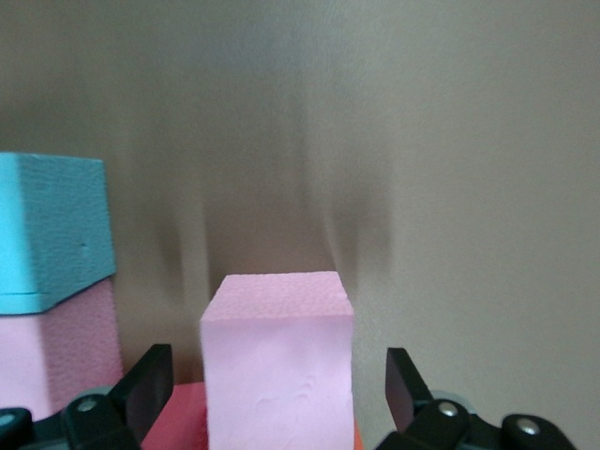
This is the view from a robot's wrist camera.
Estimate the distance from the camera to the surface at (372, 151).
=> 18.8 centimeters
Does the photo show a placed pink block?
=> yes
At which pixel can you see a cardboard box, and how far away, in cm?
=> I can't find the cardboard box in this picture.
Tell me how far it is between the surface at (487, 25) and the surface at (72, 337).
=> 24.5 centimeters
